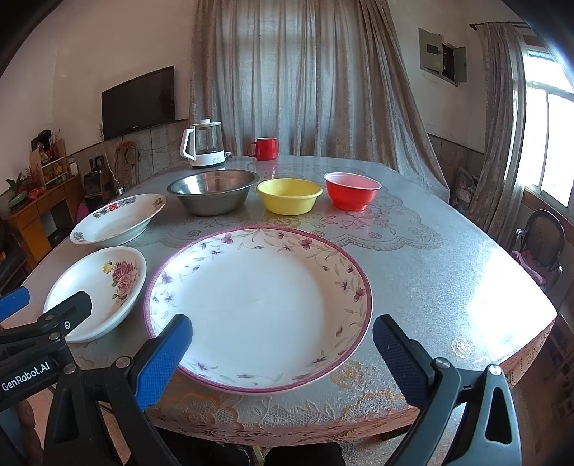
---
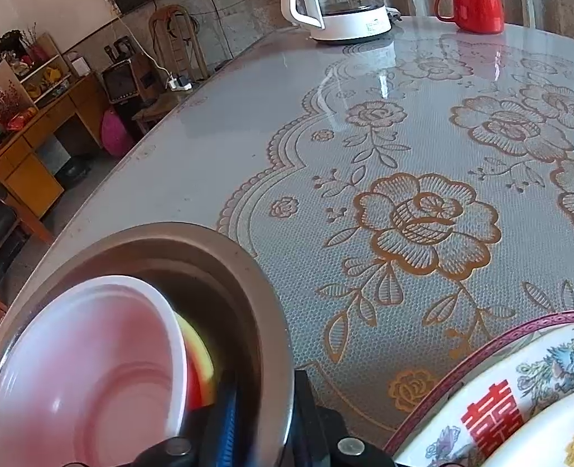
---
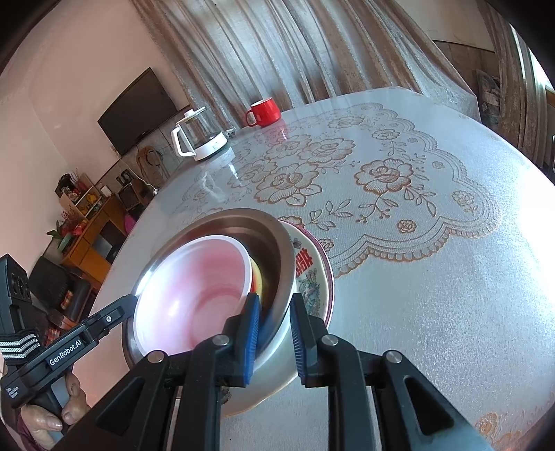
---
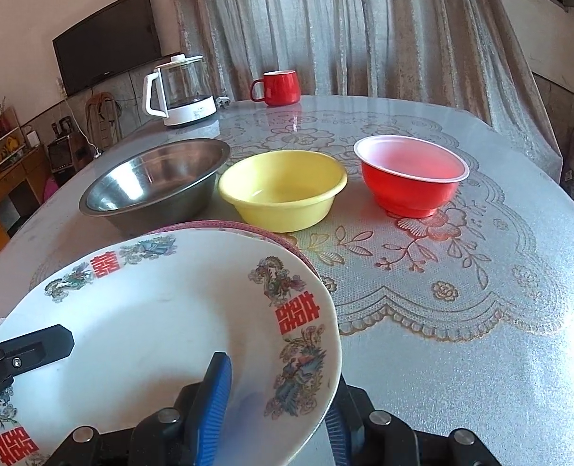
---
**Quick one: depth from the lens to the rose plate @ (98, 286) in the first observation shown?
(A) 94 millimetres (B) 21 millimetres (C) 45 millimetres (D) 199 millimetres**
D

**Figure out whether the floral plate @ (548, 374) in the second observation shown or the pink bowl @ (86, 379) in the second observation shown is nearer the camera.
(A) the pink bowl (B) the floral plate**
B

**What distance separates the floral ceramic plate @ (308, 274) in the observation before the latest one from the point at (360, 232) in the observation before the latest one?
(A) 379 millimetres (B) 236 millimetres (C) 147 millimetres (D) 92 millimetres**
D

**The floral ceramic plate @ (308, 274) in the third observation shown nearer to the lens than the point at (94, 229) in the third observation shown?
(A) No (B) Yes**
B

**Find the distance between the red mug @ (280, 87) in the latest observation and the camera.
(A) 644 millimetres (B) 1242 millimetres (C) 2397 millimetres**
A

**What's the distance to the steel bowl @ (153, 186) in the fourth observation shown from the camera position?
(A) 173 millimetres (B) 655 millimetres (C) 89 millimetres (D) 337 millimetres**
D

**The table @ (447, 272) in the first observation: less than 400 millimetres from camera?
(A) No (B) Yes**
B

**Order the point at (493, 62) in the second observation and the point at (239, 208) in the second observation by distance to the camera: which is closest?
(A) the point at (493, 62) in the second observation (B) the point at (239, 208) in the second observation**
B

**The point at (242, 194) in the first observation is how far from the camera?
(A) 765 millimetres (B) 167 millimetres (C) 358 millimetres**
C

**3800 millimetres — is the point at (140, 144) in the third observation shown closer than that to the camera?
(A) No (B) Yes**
B

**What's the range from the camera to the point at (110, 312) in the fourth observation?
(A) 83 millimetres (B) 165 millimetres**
B

